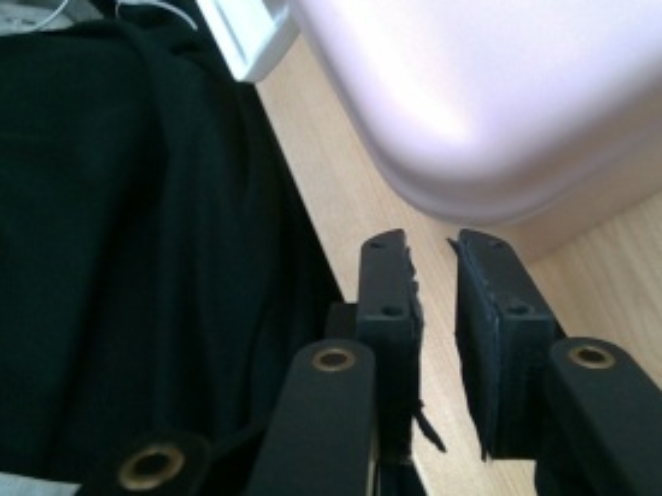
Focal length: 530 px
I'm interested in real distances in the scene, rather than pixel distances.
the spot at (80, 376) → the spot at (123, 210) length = 7.1 centimeters
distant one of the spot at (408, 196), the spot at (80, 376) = the spot at (80, 376)
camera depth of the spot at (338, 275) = 25.3 centimeters
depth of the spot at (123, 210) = 23.9 centimeters
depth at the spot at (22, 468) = 20.6 centimeters
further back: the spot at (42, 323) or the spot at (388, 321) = the spot at (42, 323)
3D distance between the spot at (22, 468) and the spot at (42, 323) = 5.2 centimeters
